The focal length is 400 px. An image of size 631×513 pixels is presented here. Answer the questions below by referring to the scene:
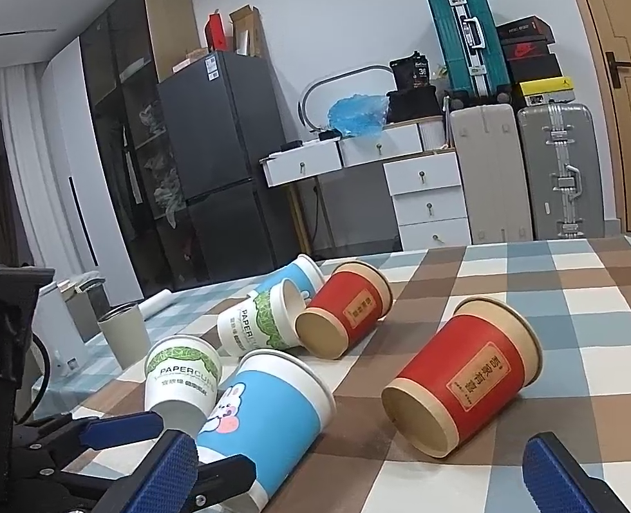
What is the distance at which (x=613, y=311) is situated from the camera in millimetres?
285

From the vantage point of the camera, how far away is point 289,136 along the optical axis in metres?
2.544

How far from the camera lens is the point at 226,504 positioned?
0.186m

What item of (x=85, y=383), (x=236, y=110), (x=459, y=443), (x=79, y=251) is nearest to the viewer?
(x=459, y=443)

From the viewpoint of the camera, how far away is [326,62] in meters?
2.299

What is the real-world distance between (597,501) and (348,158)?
193.7 centimetres

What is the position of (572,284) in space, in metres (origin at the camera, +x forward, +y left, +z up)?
(0.366, -0.279, -0.020)

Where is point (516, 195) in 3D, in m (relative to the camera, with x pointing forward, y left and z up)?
(1.637, -0.906, 0.311)

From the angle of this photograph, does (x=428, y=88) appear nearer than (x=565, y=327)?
No

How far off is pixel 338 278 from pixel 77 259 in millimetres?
3442

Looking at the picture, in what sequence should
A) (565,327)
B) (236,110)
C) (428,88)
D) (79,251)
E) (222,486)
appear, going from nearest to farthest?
(222,486), (565,327), (428,88), (236,110), (79,251)

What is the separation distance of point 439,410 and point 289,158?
76.52 inches

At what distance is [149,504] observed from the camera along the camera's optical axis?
2.88 inches

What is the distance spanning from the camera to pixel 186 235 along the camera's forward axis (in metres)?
2.573

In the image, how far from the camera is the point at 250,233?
2.239 metres

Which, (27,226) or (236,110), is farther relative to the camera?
(27,226)

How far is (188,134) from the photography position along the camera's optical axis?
2.225m

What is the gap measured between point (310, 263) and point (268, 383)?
0.265 metres

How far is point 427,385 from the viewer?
0.189m

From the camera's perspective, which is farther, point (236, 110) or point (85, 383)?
point (236, 110)

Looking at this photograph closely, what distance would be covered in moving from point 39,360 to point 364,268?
86.7cm

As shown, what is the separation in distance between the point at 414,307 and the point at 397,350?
0.094 m

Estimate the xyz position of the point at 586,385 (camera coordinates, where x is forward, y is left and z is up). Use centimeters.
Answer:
(20.8, -18.0, -8.0)
